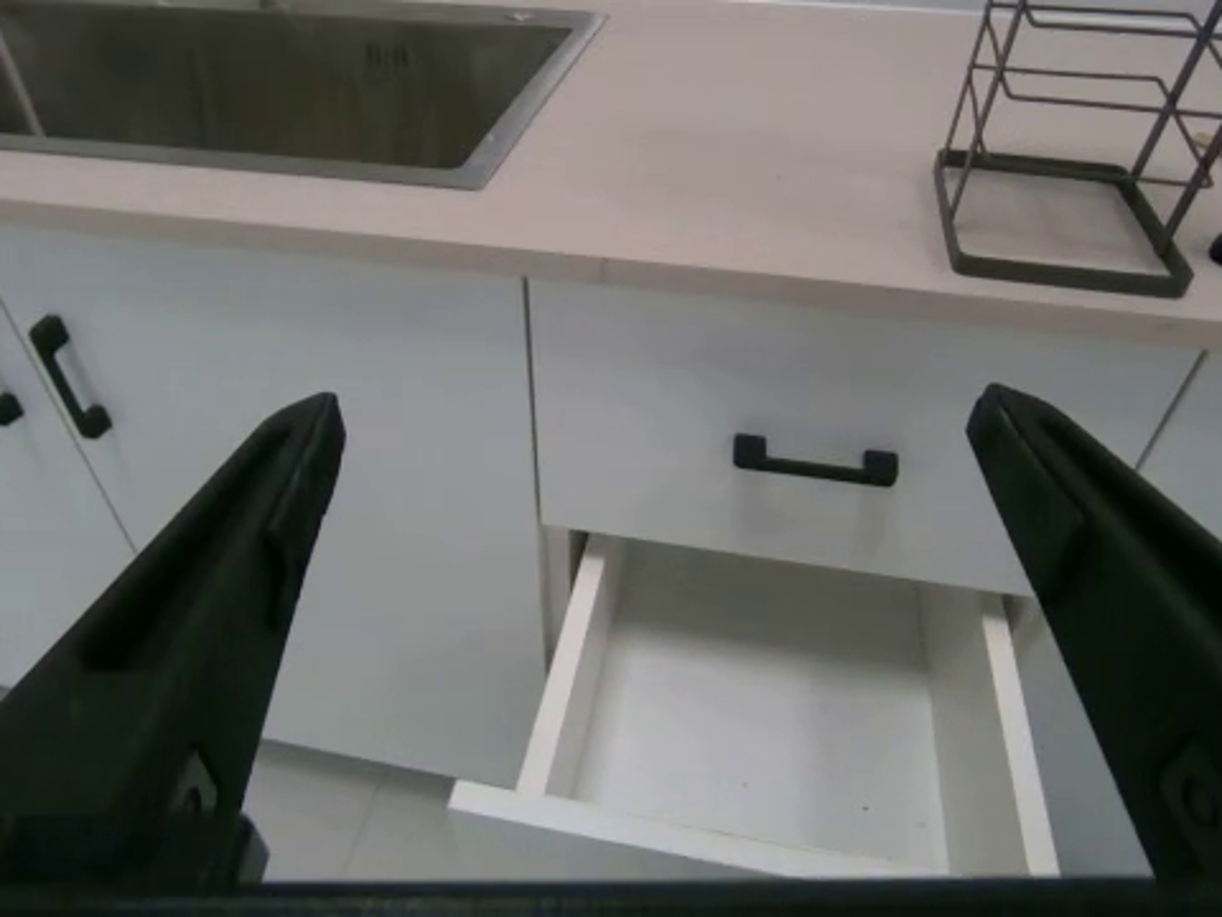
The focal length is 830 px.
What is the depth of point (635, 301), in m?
0.490
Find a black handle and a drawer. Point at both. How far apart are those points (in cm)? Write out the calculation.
Black handle: pixel (49, 334), depth ≈ 58.1 cm
Drawer: pixel (785, 729), depth ≈ 70.7 cm
Offset in the image plane ≈ 63.4 cm
Depth offset = 70.7 − 58.1 = 12.6 cm
Distance = √(offset in the image plane² + depth offset²) = √(63.4² + 12.6²) = 64.6 cm
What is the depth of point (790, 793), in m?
0.667
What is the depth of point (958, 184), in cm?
53.3
